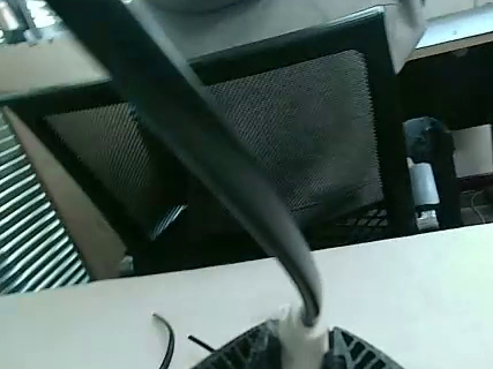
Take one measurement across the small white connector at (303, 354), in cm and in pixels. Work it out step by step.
Physical size ≈ 1.0 cm
Opposite edges: (282, 354), (323, 354)
Size in the image = 323 − 282 = 41 px
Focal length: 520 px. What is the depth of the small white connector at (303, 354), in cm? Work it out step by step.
Depth = focal length × physical size ÷ size in the image = 520 × 1.0 ÷ 41 = 12.7 cm
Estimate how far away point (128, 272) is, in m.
0.735
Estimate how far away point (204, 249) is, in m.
0.743
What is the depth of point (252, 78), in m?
0.557
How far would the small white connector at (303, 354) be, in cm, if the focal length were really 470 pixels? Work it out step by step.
Depth = focal length × physical size ÷ size in the image = 470 × 1.0 ÷ 41 = 11.5 cm
